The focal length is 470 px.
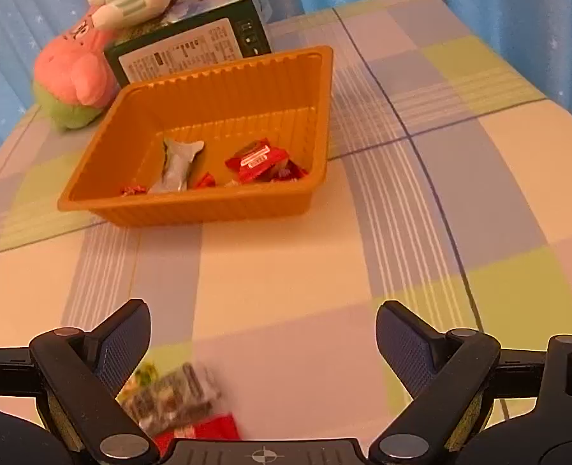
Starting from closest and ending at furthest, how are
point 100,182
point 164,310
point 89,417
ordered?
point 89,417 < point 164,310 < point 100,182

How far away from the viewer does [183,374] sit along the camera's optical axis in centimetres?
33.3

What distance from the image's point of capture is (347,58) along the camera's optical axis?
1.991 ft

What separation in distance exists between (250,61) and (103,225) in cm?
25.0

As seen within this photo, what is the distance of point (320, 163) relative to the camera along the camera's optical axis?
37.9cm

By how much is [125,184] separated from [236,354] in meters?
0.269

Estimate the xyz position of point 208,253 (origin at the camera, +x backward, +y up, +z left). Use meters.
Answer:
(-0.438, -0.020, 0.071)

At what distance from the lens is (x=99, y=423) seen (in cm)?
6.3

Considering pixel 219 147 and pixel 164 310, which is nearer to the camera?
pixel 164 310

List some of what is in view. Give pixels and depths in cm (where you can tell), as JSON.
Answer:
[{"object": "orange tray", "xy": [214, 210]}, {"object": "white-and-green packet", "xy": [180, 164], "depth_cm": 49.8}, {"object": "pink-and-green plush", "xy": [71, 78], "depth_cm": 61.8}, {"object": "green box", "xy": [195, 49], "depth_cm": 55.9}]

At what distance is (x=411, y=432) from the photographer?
6.4 cm

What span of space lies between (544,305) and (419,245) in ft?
0.375

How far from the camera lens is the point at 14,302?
46.3cm

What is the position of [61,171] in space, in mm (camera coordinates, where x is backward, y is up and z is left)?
(-615, 82, 315)

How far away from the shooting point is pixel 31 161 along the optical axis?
26.27 inches

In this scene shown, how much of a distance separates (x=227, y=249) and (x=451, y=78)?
0.323m

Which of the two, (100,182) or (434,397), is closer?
(434,397)

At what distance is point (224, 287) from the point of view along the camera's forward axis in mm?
406
